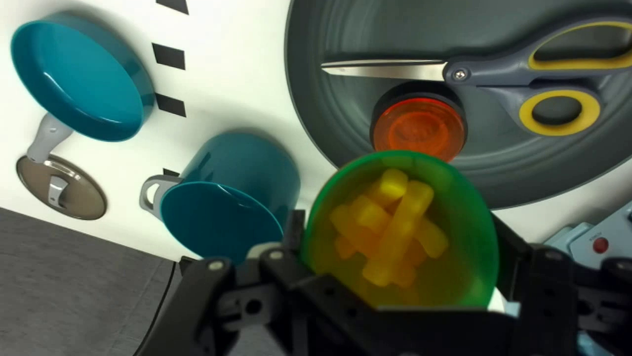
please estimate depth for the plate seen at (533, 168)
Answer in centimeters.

About 29.2 centimeters.

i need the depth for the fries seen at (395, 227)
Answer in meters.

About 0.164 meters.

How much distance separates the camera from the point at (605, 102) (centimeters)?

About 25.1 centimeters.

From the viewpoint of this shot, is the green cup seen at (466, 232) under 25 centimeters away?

Yep.

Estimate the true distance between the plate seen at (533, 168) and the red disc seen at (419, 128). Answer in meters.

About 0.103 meters.

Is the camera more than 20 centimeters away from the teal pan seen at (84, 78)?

Yep.

